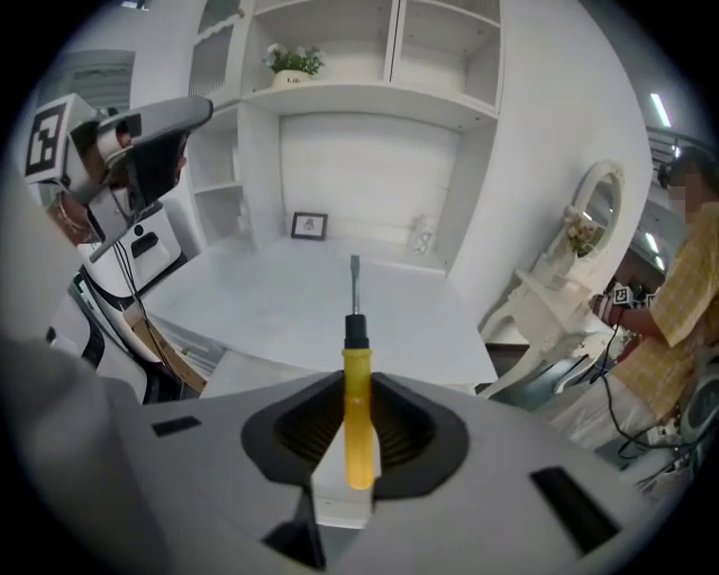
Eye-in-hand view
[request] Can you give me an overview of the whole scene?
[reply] The view is a wide fisheye shot of a room with a white desk and a white shelving unit, seen from a gripper holding a yellow-handled screwdriver. A small framed picture stands at the back of the desk, and a flower pot sits on a shelf above. On the left is another gripper-like device with a black-and-white marker, and on the right a person stands near a white vanity table with an oval mirror.
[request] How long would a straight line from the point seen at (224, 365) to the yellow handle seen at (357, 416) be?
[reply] 36.2 cm.
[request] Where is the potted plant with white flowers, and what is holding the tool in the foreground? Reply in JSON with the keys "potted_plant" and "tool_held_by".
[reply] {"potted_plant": "on a shelf above the desk", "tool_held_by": "the black jaws of the gripper"}
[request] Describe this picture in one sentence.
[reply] A gripper holds a screwdriver in front of a white desk with shelves above it, while a person in a yellow checked shirt stands at the right.
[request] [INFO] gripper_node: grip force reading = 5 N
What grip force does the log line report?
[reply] 5 N
